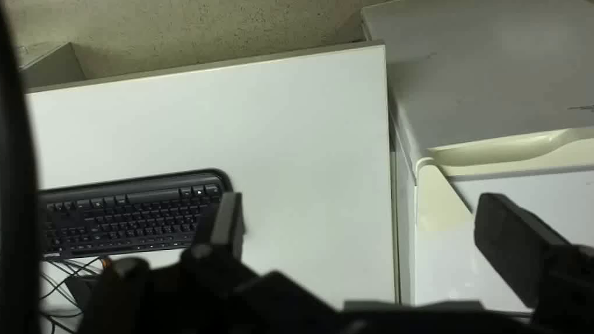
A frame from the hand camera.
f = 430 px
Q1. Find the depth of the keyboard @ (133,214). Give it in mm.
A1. 814

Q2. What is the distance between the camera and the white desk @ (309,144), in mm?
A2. 719

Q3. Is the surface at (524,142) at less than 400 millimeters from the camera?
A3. No

